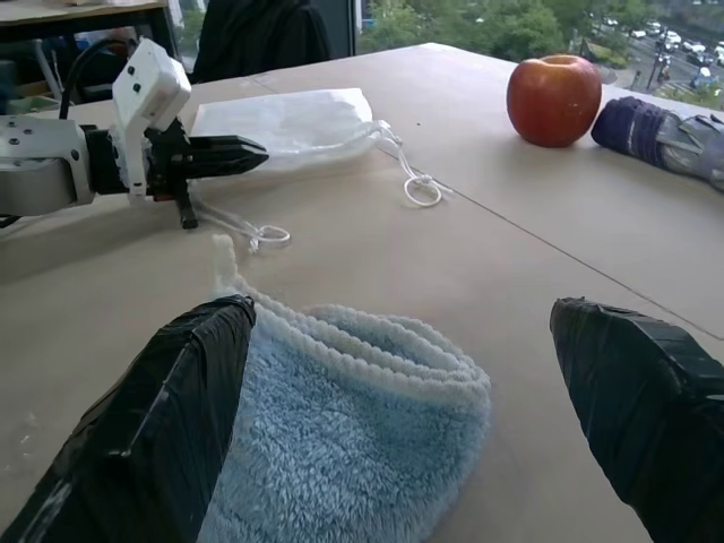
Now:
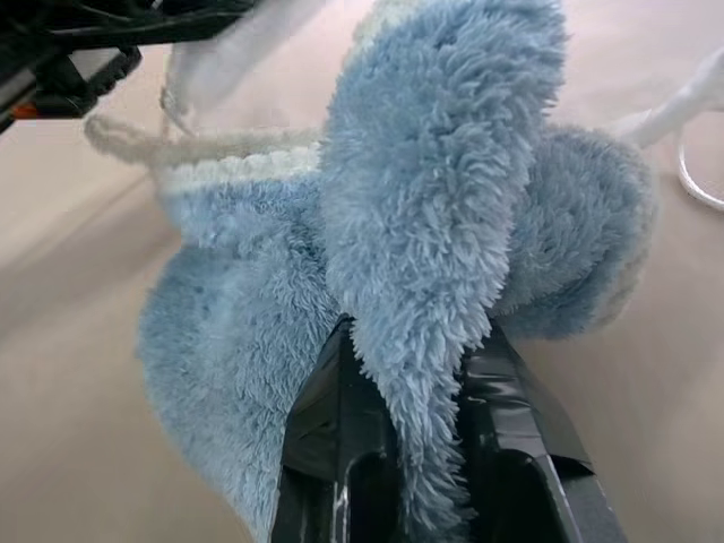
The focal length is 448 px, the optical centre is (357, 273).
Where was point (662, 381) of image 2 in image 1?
[393, 282]
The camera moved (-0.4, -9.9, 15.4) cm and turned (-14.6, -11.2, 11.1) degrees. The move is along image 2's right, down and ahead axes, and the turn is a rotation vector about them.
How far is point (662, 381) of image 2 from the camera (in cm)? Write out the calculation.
Match in image 1: (393, 282)
Lens distortion: small
Corrected for the turn = (393, 282) rotated by (14.6, 11.2, -11.1) degrees = (476, 148)
Disparity in y = 148 - 381 = -233 px
Pixels from centre = 148 - 273 = -125 px
Depth = (focal length × move down - pixels from centre × move ahead) / disparity = (448 × (-9.9) - (-125) × 15.4) / (-233) = (-4435.2 - (-1925)) / (-233) = -2510.2 / (-233) = 10.8 cm
